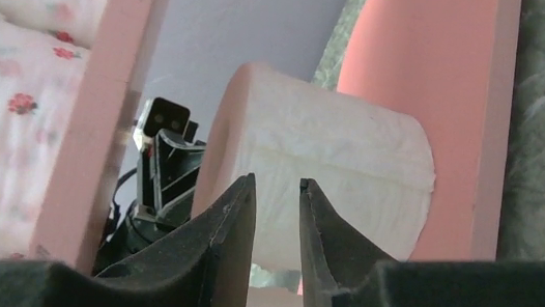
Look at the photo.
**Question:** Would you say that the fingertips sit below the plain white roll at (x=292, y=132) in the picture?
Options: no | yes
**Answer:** yes

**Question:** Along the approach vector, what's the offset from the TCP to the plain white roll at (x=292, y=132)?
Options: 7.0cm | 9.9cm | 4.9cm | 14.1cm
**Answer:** 4.9cm

